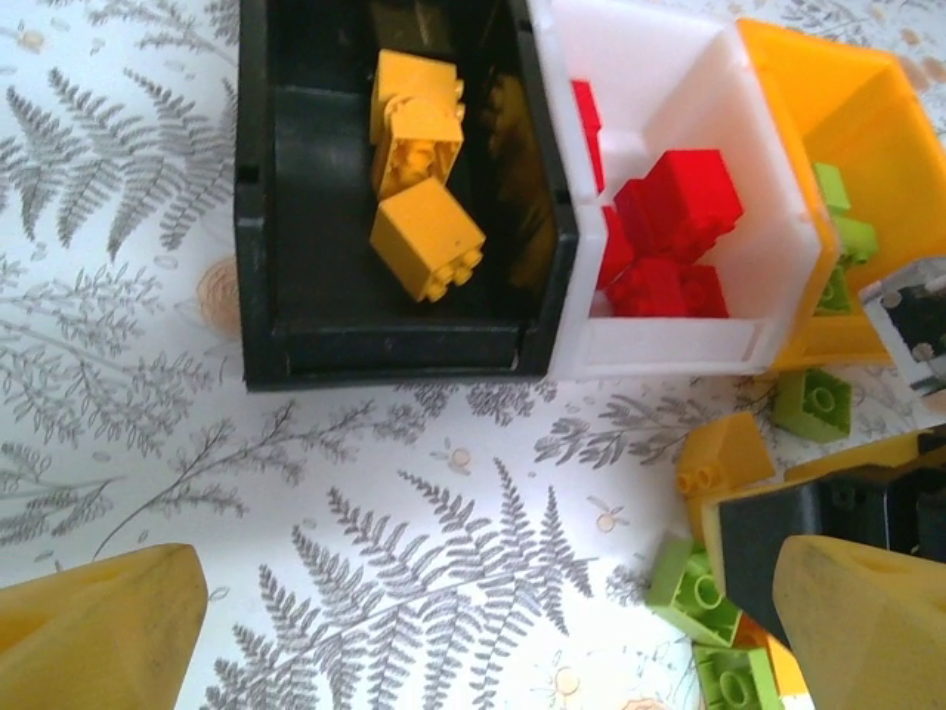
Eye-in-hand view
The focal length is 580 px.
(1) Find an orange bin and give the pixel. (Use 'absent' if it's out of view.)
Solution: (828, 119)
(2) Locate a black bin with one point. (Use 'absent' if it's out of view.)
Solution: (311, 266)
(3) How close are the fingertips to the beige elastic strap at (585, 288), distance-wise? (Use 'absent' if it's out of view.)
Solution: absent
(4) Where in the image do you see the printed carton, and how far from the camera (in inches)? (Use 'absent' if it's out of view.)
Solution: absent
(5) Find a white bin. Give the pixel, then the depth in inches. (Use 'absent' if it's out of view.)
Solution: (665, 348), 10.1 inches
